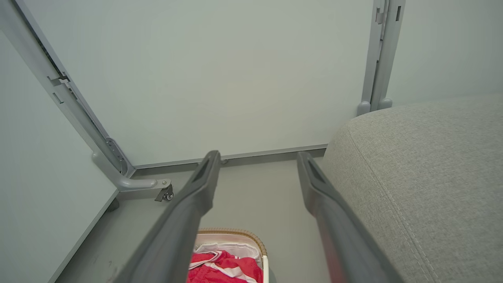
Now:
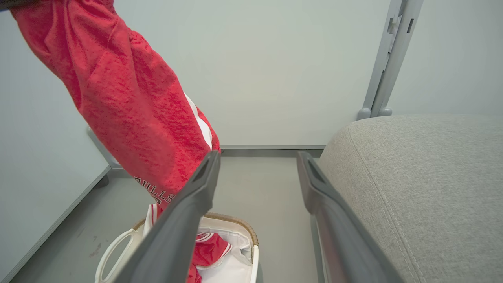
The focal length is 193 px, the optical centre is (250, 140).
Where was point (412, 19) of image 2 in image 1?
[399, 6]
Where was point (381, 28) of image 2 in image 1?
[369, 18]
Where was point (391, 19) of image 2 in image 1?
[378, 9]
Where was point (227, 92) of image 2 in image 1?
[224, 103]
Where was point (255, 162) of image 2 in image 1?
[260, 168]
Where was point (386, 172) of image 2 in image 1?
[390, 169]
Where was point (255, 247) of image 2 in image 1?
[264, 257]
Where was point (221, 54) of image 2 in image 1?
[213, 67]
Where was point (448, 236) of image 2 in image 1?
[460, 233]
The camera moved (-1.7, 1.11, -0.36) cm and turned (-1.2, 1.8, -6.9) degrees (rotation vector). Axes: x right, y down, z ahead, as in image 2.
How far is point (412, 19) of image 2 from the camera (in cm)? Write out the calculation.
In image 1: (399, 6)
Lens distortion: too large to triangulate
Depth by eye ≈ 50.4 cm
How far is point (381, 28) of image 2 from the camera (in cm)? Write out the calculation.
In image 1: (369, 18)
Lens distortion: small
Corrected for the turn = (369, 18) rotated by (1.2, -1.8, 6.9) degrees = (376, 30)
Shift in x = 376 - 381 = -5 px, too small to triangulate
Depth by eye ≈ 52.4 cm
